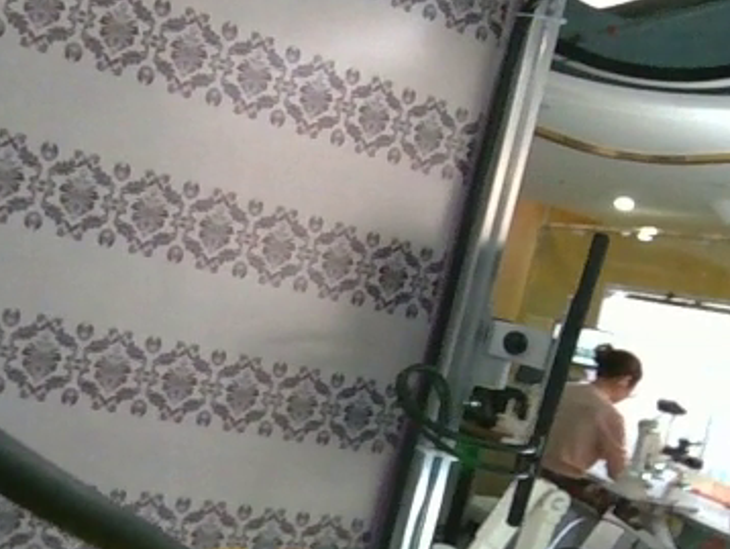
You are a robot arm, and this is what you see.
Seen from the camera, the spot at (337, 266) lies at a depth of 728 millimetres.
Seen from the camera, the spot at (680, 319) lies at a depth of 4675 millimetres.
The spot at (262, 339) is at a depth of 701 millimetres.
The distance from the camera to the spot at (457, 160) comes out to 775 millimetres.
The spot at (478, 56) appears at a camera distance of 773 millimetres.
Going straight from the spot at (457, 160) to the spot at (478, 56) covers 97 millimetres.
